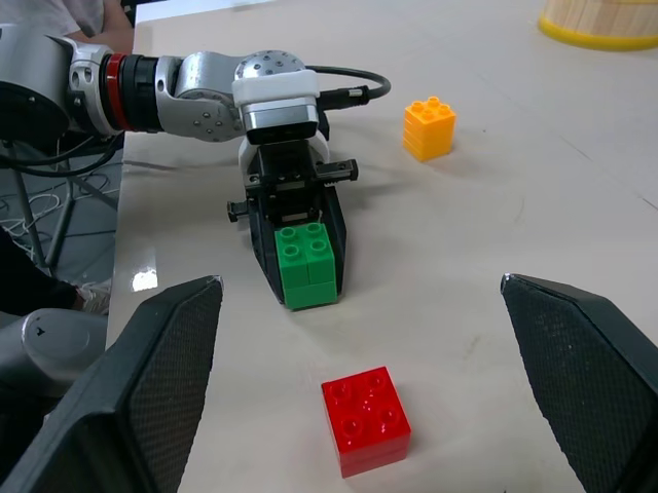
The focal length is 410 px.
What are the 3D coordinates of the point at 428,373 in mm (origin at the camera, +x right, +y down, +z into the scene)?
(56, 68, 215)

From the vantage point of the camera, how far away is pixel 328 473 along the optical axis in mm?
183

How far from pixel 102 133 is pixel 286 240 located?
17.8 cm

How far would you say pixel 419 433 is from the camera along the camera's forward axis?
0.633ft

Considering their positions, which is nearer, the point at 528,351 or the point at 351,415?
the point at 528,351

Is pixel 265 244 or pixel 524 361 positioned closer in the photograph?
pixel 524 361

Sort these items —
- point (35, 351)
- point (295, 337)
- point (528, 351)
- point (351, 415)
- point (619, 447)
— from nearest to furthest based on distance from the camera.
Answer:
point (619, 447), point (528, 351), point (351, 415), point (295, 337), point (35, 351)

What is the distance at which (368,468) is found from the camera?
18.2 cm

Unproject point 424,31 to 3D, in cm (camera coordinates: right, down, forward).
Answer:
(13.2, -28.2, 52.8)

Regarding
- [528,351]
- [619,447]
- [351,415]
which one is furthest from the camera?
[351,415]

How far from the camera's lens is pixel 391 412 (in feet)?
0.566

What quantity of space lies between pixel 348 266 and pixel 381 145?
0.140 m

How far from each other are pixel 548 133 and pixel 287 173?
0.814ft

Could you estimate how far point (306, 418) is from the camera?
0.662ft

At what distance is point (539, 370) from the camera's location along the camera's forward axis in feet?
0.282

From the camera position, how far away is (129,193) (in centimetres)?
34.7

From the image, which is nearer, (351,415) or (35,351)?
(351,415)

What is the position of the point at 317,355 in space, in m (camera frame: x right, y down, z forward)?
(-0.003, 0.062, 0.228)

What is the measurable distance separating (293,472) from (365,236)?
0.158 m

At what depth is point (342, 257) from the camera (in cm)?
25.1

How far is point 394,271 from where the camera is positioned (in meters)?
0.265

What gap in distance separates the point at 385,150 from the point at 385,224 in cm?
9.1

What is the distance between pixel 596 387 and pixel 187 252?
27.3 centimetres
